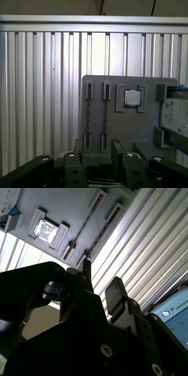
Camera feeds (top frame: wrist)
Q1. depth check: the hard drive at (186, 117) beyond the grey holder at (129, 129)? True or false?
A1. False

Q2. What depth does the camera see the square silver CPU chip at (132, 97) at? Use centimetres. Digits only.
A2. 32.6

Q3. Estimate how far from the lens the ribbed metal table at (39, 78) is. Use centimetres. Digits only.
A3. 33.4

Q4. Checking: how far is the spot at (55, 146) from my camera right now? Use centimetres. Digits only.
A4. 34.1

Q5. From where this photo was taken, how far away is the spot at (160, 67)? Use centimetres. Digits only.
A5. 34.4

